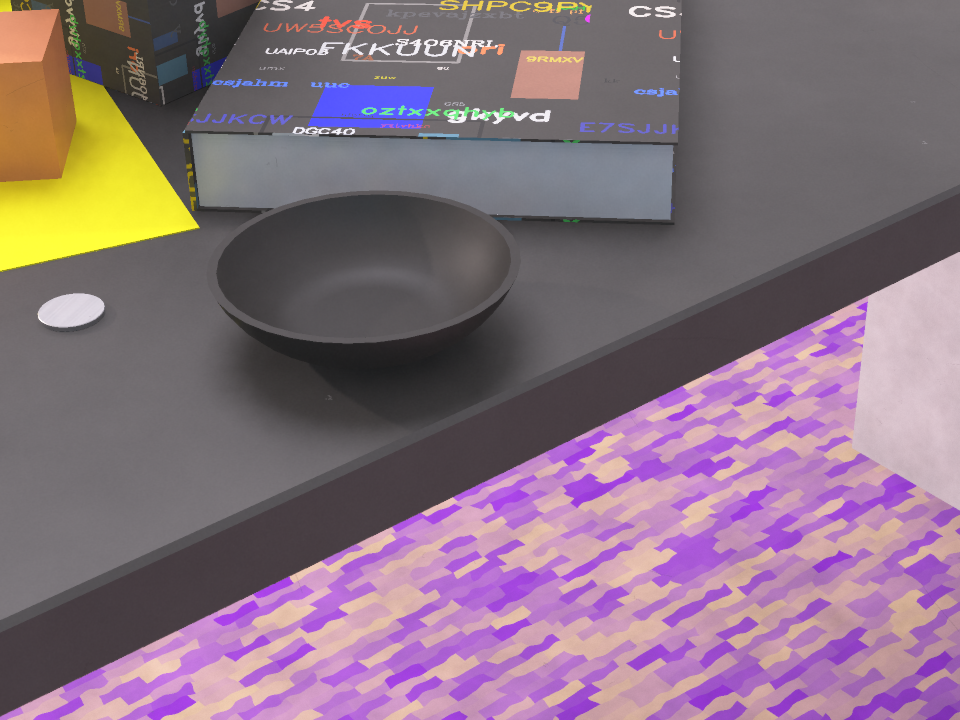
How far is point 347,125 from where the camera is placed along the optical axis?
60.8 centimetres

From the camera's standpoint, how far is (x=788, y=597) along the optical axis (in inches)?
59.26

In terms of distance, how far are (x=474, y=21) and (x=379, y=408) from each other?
0.752 ft

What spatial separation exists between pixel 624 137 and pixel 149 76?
0.689 feet

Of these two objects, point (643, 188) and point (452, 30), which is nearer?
point (643, 188)

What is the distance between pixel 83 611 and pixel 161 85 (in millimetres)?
302

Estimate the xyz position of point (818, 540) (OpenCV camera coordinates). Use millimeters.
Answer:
(303, 162, 1571)

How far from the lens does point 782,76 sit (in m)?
0.71

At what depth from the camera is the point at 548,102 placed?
621 millimetres

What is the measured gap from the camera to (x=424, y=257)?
1.880 feet

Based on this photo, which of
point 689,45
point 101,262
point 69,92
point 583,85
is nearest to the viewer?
point 101,262

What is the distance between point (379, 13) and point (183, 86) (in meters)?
0.08

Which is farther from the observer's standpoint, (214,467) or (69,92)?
(69,92)

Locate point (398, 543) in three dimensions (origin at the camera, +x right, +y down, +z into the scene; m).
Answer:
(-0.073, 0.165, 1.581)

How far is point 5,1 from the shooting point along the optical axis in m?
0.81

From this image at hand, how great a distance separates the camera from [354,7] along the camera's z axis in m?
0.70

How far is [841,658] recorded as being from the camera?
4.720ft

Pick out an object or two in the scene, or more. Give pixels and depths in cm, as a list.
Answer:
- bowl [364, 276]: 57.2 cm
